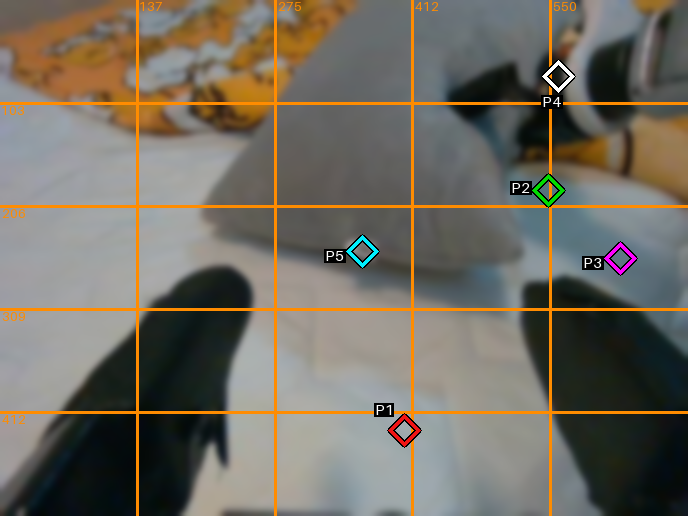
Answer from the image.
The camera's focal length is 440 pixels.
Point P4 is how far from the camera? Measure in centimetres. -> 29.4
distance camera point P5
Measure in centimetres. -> 32.7
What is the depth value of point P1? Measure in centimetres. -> 28.1
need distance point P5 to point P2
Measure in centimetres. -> 22.5
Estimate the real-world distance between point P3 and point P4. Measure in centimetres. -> 17.8
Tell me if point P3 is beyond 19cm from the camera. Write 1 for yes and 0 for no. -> 1
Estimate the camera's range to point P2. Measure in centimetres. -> 43.5
